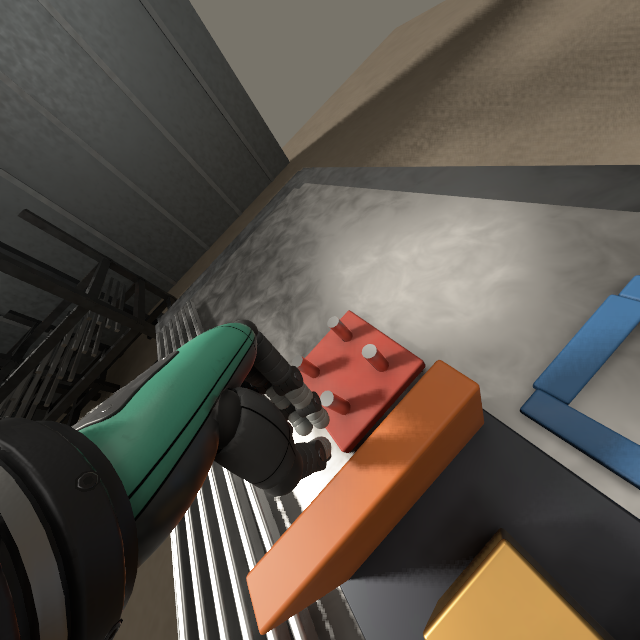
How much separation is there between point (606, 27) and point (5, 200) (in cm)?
521.3

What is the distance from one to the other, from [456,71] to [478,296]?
334.1 centimetres

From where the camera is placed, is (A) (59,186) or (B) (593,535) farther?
(A) (59,186)

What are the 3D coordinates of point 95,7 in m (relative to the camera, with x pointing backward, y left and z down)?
(-2.170, 2.067, -2.878)

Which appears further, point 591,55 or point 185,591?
point 591,55

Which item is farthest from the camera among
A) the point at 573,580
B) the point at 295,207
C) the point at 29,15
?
the point at 29,15

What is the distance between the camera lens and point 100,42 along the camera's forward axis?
7.443 ft

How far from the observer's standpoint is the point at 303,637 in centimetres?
22.1

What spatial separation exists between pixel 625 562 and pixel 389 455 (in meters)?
0.173

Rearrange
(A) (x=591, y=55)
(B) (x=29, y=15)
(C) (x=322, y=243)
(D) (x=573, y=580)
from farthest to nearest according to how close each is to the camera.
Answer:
(B) (x=29, y=15) → (A) (x=591, y=55) → (C) (x=322, y=243) → (D) (x=573, y=580)

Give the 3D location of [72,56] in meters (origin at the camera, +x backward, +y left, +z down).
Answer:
(-2.223, 2.334, -2.485)

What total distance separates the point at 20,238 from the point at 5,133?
3.215 ft

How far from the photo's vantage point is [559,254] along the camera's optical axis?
12.01 inches

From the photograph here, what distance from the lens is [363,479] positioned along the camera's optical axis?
0.151 m

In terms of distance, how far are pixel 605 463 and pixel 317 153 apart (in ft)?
12.656

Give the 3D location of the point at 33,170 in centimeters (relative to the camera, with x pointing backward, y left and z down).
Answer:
(-240.2, 291.9, -152.3)

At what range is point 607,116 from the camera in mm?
1235

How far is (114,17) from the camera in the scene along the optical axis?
7.372 feet

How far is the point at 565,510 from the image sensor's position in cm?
17.8

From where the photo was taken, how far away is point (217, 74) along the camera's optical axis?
9.154ft

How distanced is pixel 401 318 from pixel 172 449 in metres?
0.359

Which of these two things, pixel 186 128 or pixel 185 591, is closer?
pixel 185 591

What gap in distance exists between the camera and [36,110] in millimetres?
2252
